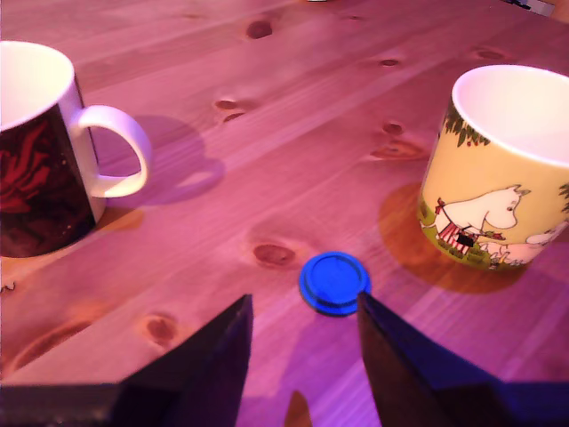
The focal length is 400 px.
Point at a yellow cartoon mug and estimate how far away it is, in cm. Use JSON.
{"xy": [501, 170], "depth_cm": 17.1}
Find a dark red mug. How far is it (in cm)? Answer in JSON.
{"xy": [39, 151], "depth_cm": 16.9}
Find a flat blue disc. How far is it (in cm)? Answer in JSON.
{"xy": [334, 283], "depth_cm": 20.0}
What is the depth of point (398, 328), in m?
0.102
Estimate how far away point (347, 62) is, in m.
0.370
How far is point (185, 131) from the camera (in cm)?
28.6
